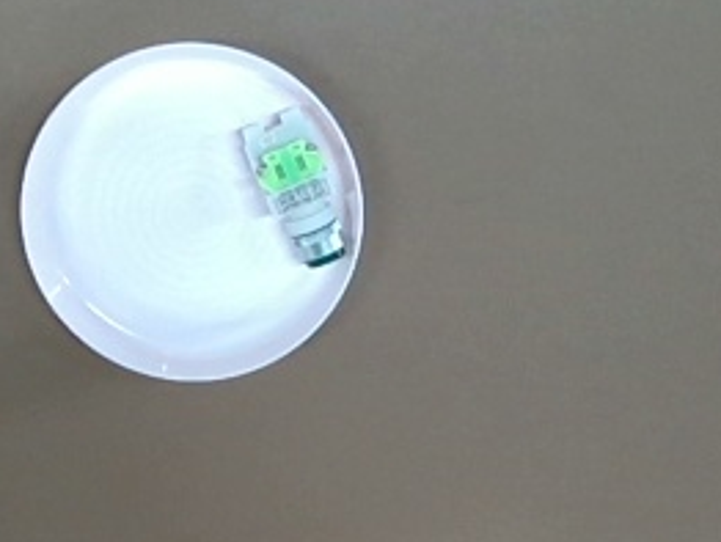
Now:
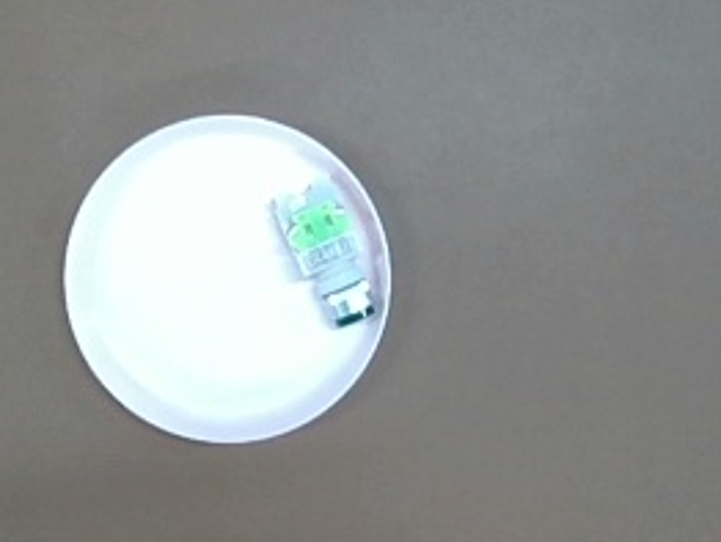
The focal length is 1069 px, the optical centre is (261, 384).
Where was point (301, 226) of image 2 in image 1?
[272, 169]
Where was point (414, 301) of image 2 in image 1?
[386, 235]
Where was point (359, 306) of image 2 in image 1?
[331, 248]
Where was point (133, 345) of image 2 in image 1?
[95, 281]
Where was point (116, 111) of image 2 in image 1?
[70, 30]
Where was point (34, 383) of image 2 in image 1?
out of view
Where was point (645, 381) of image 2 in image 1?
[612, 316]
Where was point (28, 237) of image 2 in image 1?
out of view
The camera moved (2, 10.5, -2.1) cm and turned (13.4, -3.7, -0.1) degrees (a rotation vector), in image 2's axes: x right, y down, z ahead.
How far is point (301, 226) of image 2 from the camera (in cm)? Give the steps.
Same point in image 1: (272, 169)
Lens distortion: small
Corrected for the turn = (272, 169) rotated by (-13.4, 3.7, 0.1) degrees = (341, 422)
Shift in y = 422 - 226 = 196 px
Pixels from centre = 422 - 384 = 38 px
Depth = (focal length * move down - pixels from centre * move ahead) / shift = (1069 * 10.5 - 38 * (-2.1)) / 196 = (11224.5 - (-79.8)) / 196 = 11304.3 / 196 = 57.7 cm
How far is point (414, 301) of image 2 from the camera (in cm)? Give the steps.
Same point in image 1: (386, 235)
Lens distortion: small
Corrected for the turn = (386, 235) rotated by (-13.4, 3.7, 0.1) degrees = (456, 486)
Shift in y = 486 - 301 = 185 px
Pixels from centre = 486 - 384 = 102 px
Depth = (focal length * move down - pixels from centre * move ahead) / shift = (1069 * 10.5 - 102 * (-2.1)) / 185 = (11224.5 - (-214.2)) / 185 = 11438.7 / 185 = 61.8 cm
